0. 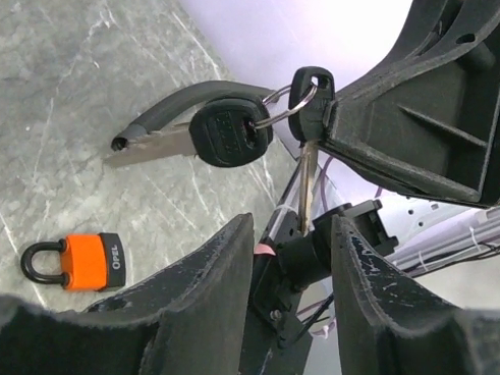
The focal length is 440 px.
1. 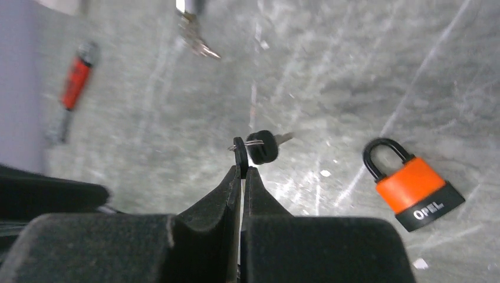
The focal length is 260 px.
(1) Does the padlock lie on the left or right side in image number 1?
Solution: right
